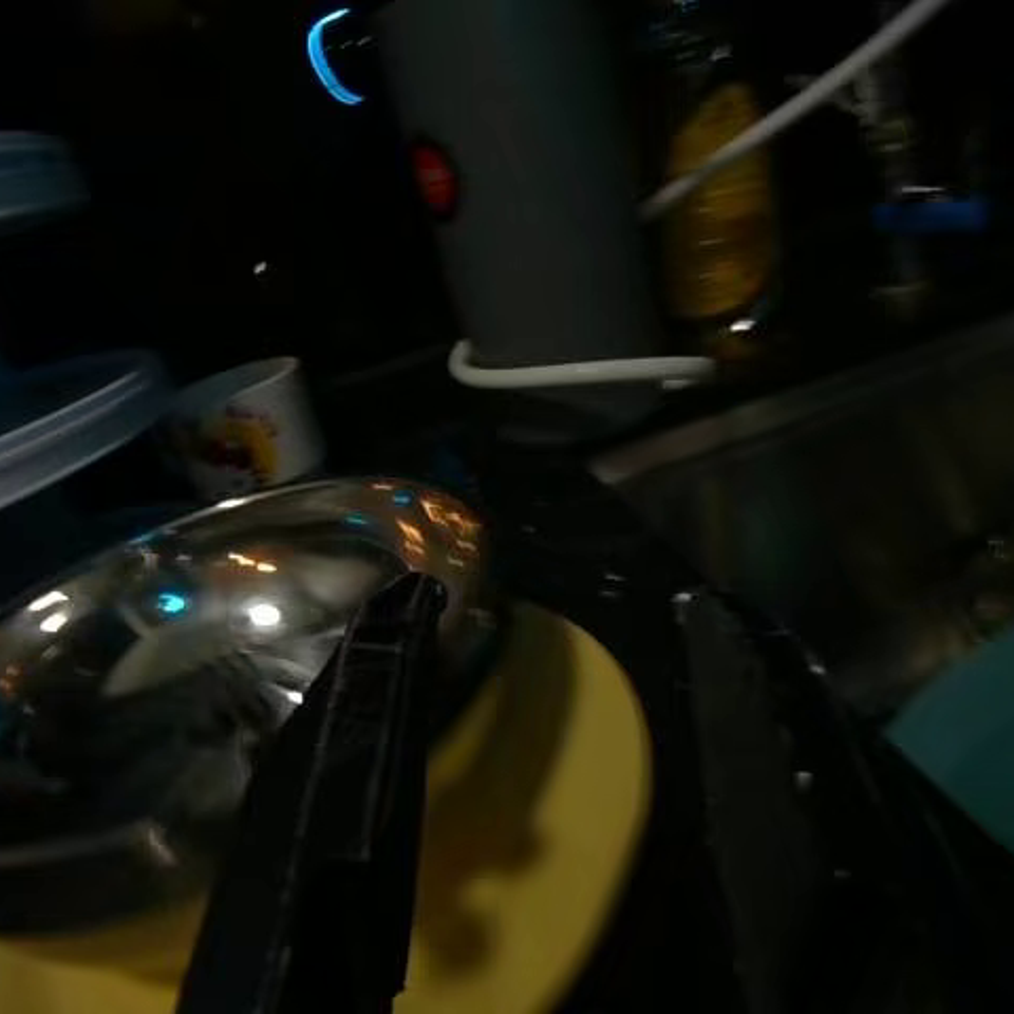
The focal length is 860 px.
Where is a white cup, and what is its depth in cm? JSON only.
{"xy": [246, 434], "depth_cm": 48.4}
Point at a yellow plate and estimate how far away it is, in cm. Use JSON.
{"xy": [541, 780], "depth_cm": 23.2}
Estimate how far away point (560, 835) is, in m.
0.211
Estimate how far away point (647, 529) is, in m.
0.395
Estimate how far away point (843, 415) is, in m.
0.532
